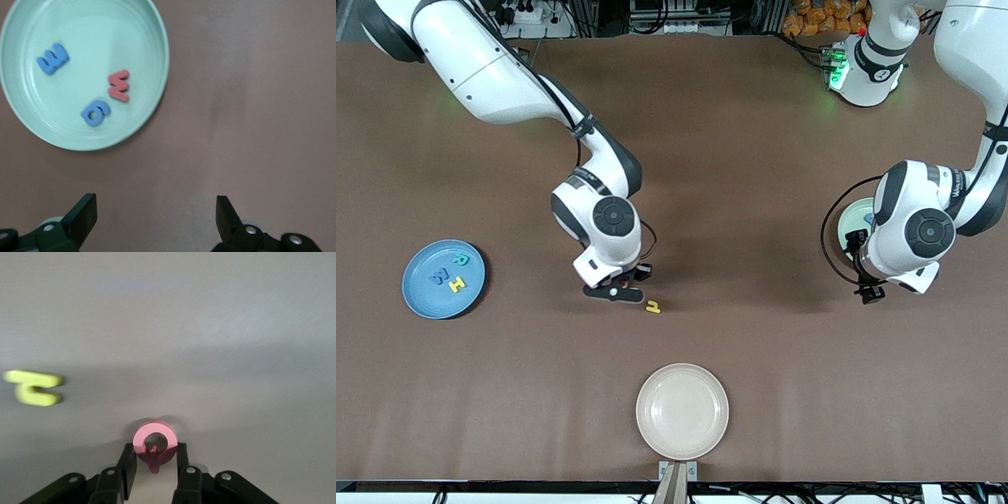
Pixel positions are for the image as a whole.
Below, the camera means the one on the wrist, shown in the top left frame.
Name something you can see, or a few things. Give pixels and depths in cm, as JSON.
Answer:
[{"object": "mint-green plate", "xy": [153, 36], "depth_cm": 22.8}]

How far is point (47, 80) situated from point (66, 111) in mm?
46

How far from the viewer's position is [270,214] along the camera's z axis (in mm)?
231

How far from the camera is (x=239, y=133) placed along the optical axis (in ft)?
0.756

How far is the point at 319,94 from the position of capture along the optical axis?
21.7cm

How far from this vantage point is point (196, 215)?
242 millimetres

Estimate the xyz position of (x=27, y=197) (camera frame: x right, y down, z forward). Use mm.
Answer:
(-190, 93, 270)

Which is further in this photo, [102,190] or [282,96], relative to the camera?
[102,190]

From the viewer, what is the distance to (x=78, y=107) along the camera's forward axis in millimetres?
251

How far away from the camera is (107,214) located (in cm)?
25.6

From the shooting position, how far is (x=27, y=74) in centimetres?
25.2

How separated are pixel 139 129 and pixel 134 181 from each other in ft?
0.211

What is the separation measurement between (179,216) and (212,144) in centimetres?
9.7

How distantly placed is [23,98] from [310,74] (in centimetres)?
33.1

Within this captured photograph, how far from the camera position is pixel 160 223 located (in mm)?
248

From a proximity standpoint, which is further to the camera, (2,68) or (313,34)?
(2,68)

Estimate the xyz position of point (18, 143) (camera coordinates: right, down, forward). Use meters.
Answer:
(-0.200, 0.020, 0.267)

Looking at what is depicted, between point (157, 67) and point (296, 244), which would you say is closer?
point (296, 244)
